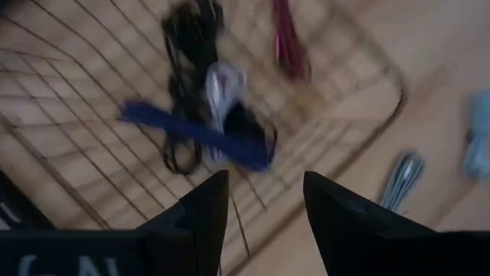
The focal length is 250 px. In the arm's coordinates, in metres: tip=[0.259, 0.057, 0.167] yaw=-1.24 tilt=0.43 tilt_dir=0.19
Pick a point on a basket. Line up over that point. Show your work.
Basket: at (84, 60)
Going straight down, the gripper lands at: (247, 169)
Offset right in the image ≈ -0.189 m
Offset up in the image ≈ 0.124 m
Image right, in the arm's axes = (cos(yaw), sin(yaw)) = (cos(-1.24), sin(-1.24)) = (0.325, -0.946)
Image up, in the arm's axes = (-sin(yaw), cos(yaw)) = (0.946, 0.325)
Move = offset right × image right + offset up × image up = -0.189 × (0.325, -0.946) + 0.124 × (0.946, 0.325) = (0.056, 0.219) m
New position = tip + move = (0.259, 0.057) + (0.056, 0.219) = (0.315, 0.276) m
Length of the move = √(0.056² + 0.219²) = 0.226 m
Lined up already (within 0.02 m)? 0.226 ≥ 0.02, so no
